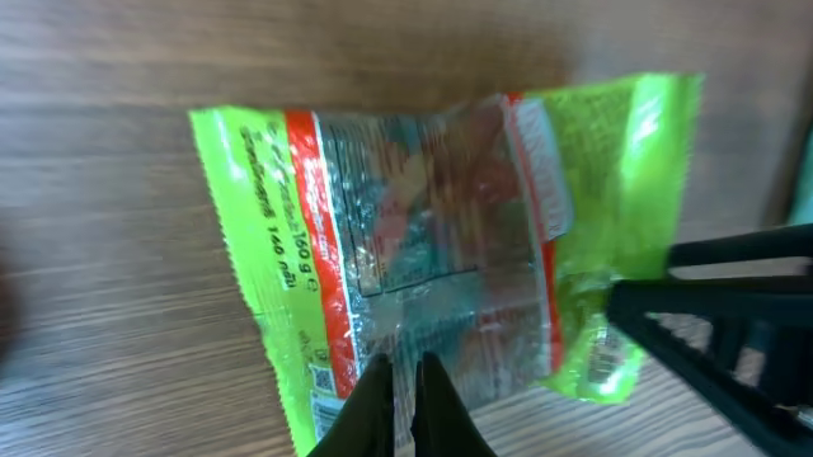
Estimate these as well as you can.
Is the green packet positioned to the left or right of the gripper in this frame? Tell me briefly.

Hmm, right.

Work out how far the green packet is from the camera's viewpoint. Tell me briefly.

About 13.9 cm from the camera.

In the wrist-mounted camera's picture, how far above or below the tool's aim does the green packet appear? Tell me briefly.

1.0 cm up in the wrist view.

